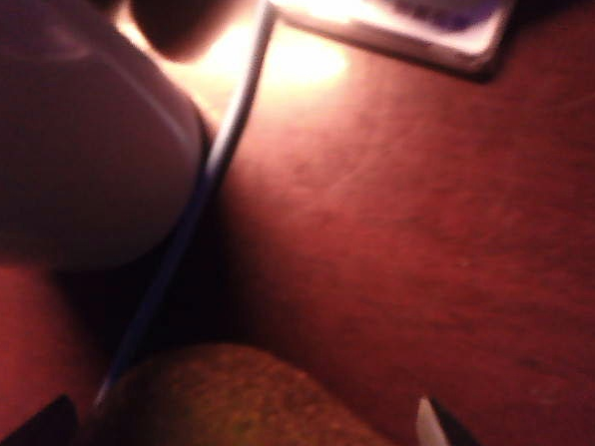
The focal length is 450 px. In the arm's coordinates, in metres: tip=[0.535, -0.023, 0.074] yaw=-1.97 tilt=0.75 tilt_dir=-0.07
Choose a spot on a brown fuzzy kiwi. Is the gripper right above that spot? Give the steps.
Brown fuzzy kiwi: at (251, 407)
Spot straight below the gripper: (263, 395)
Gap right in the image ≈ -0.002 m
Gap up in the image ≈ -0.002 m
Image right, in the arm's axes = (cos(yaw), sin(yaw)) = (cos(-1.97), sin(-1.97)) = (-0.389, -0.921)
Image up, in the arm's axes = (-sin(yaw), cos(yaw)) = (0.921, -0.389)
Move = gap right × image right + gap up × image up = -0.002 × (-0.389, -0.921) + (-0.002) × (0.921, -0.389) = (-0.001, 0.003) m
New position = tip + move = (0.535, -0.023) + (-0.001, 0.003) = (0.534, -0.020) m
Length of the move = √((-0.001)² + 0.003²) = 0.003 m
Lined up (within 0.02 m)? 0.003 < 0.02, so yes
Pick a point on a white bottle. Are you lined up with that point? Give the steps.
White bottle: at (61, 134)
Spot straight below the gripper: (263, 395)
Gap right in the image ≈ -0.023 m
Gap up in the image ≈ 0.049 m
Image right, in the arm's axes = (cos(yaw), sin(yaw)) = (cos(-1.97), sin(-1.97)) = (-0.389, -0.921)
Image up, in the arm's axes = (-sin(yaw), cos(yaw)) = (0.921, -0.389)
Move = gap right × image right + gap up × image up = -0.023 × (-0.389, -0.921) + 0.049 × (0.921, -0.389) = (0.054, 0.002) m
New position = tip + move = (0.535, -0.023) + (0.054, 0.002) = (0.589, -0.021) m
Length of the move = √(0.054² + 0.002²) = 0.054 m
Lined up (within 0.02 m)? 0.054 ≥ 0.02, so no
